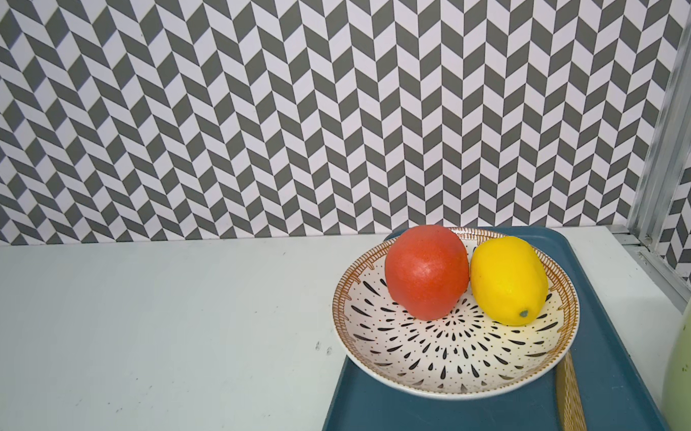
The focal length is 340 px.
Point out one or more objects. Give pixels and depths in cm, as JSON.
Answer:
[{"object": "patterned plate", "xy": [454, 354], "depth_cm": 23.4}, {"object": "thin brown utensil", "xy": [573, 414], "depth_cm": 18.8}, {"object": "red fruit", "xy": [425, 279], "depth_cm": 24.9}, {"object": "lemon", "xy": [509, 279], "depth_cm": 22.9}]

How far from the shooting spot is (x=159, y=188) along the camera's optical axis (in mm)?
503

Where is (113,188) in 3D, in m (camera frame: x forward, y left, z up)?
(0.514, 0.298, 0.030)

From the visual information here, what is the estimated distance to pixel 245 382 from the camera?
0.911 feet

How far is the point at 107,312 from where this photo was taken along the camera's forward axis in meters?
0.382

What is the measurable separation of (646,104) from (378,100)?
1.030 ft

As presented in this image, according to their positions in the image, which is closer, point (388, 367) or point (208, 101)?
point (388, 367)

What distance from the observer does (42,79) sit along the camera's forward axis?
466 millimetres

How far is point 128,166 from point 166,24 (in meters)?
0.177

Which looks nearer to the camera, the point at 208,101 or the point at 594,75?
the point at 594,75

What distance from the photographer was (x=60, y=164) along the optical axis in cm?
51.2

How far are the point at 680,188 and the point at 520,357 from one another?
0.338 meters

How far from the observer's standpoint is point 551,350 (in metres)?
0.200

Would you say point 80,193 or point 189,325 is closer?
point 189,325

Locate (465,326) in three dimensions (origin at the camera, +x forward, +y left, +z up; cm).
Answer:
(25.5, -9.6, -8.3)

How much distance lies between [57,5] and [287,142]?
0.253 m

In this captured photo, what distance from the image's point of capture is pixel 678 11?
32.0cm

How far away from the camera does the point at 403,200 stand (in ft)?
1.480
